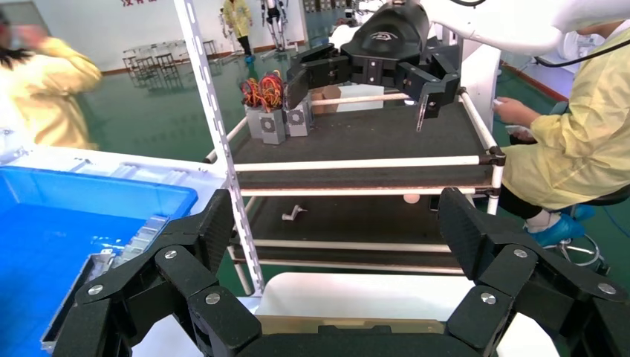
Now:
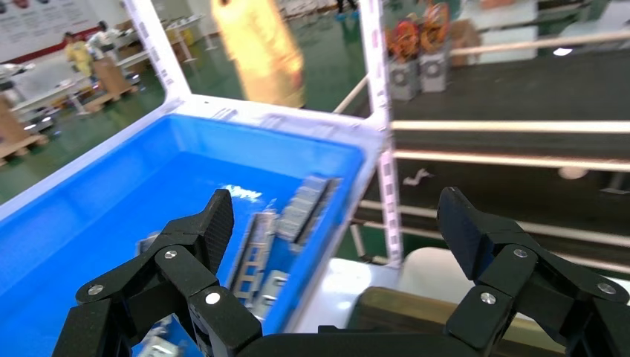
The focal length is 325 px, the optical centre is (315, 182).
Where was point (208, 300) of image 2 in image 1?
on the gripper
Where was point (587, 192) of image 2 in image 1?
[423, 213]
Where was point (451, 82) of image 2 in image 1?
[313, 127]
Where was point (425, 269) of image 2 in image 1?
[280, 292]
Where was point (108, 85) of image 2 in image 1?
out of view
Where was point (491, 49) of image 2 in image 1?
[345, 100]
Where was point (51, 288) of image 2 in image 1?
out of view
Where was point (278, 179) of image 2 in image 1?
[123, 223]
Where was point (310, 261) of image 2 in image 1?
hidden
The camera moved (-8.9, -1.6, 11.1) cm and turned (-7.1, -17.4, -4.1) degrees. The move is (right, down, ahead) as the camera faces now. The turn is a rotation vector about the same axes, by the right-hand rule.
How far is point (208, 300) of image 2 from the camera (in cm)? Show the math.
Same point in image 1: it moves with the camera, so can't triangulate
Depth ≈ 8.5 cm
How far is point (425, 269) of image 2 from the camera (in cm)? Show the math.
Same point in image 1: (280, 292)
Lens distortion: small
Corrected for the turn = (280, 292) rotated by (7.1, 17.4, 4.1) degrees = (373, 250)
Disparity in x = 373 − 425 = -52 px
Pixels from centre = 373 − 315 = 58 px
Depth = (focal length × move right − pixels from centre × move ahead) ÷ disparity = (325 × (-8.9) − 58 × 11.1) ÷ (-52) = (-2892.5 − 643.8) ÷ (-52) = -3536.3 ÷ (-52) = 68.0 cm
